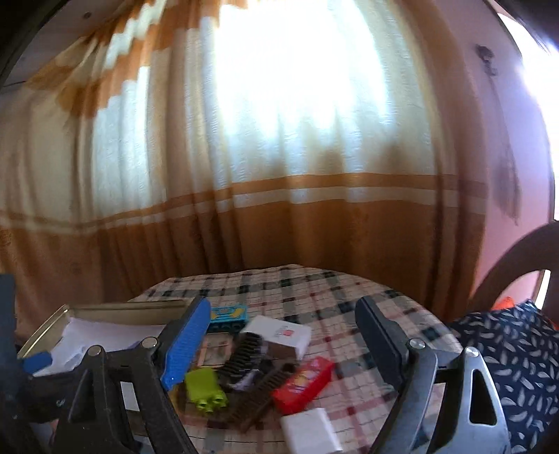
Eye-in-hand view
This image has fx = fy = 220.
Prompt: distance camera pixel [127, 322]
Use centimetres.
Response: roughly 27.0 centimetres

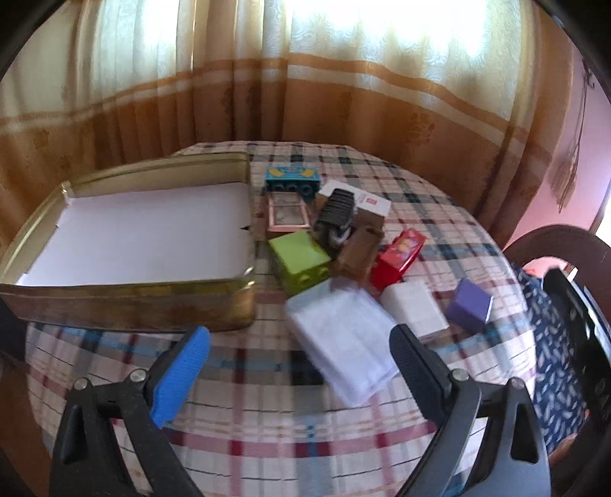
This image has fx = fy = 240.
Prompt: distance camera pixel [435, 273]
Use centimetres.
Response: roughly 20.4 centimetres

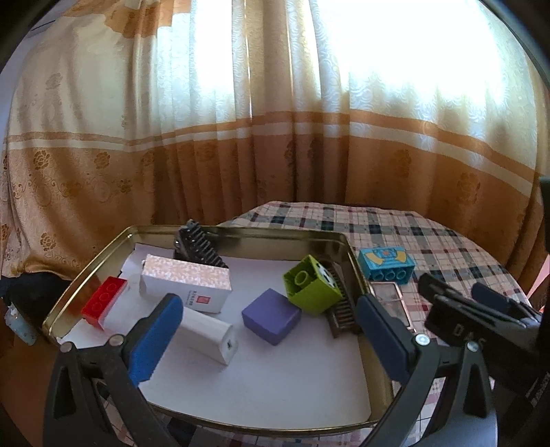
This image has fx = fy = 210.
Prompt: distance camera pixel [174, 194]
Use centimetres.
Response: roughly 102.5 centimetres

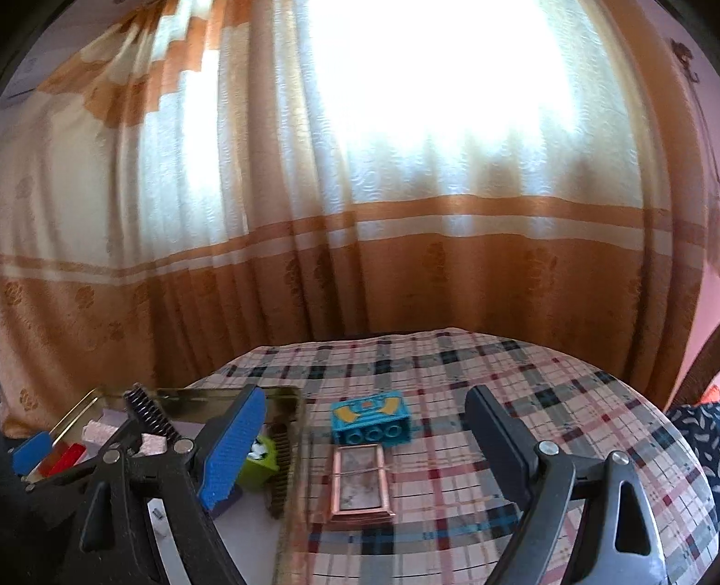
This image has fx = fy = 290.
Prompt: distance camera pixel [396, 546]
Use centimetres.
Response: roughly 12.0 centimetres

